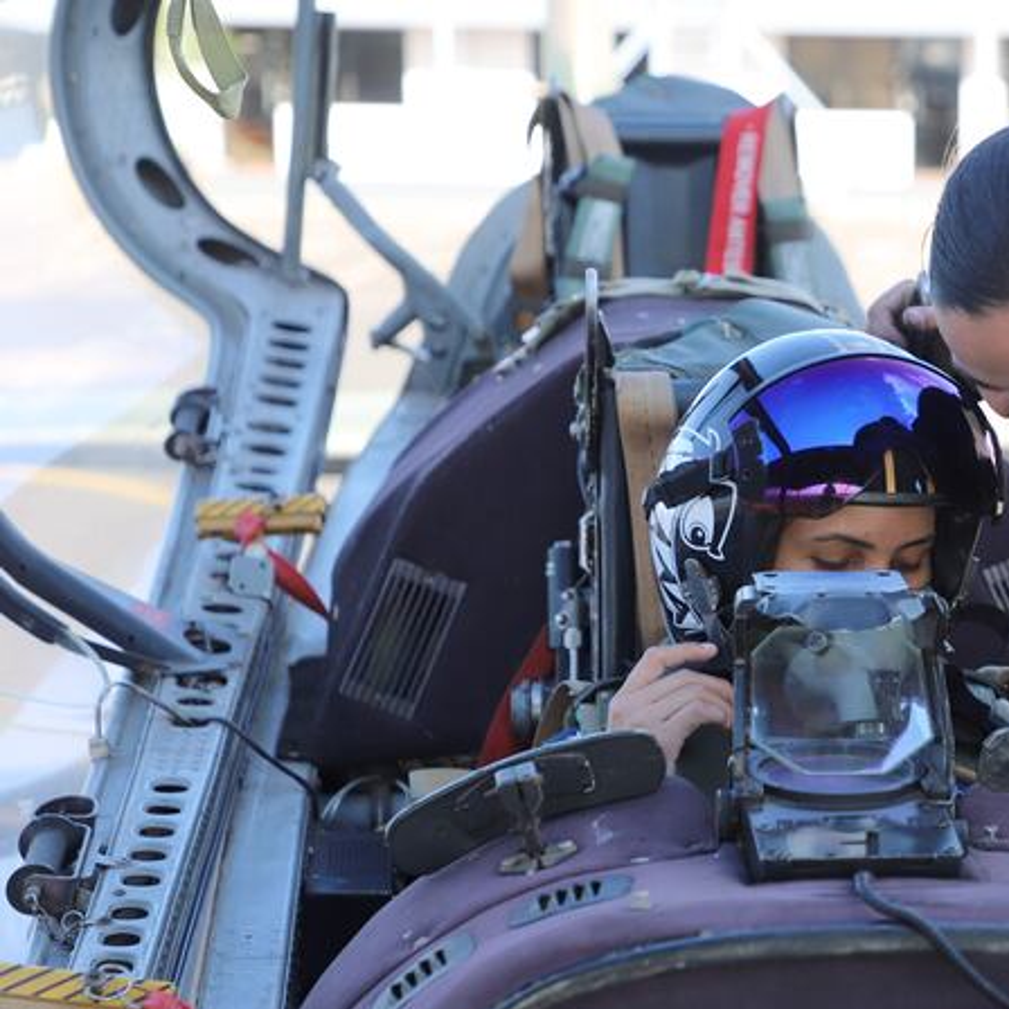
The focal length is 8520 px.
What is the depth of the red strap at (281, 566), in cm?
671.4
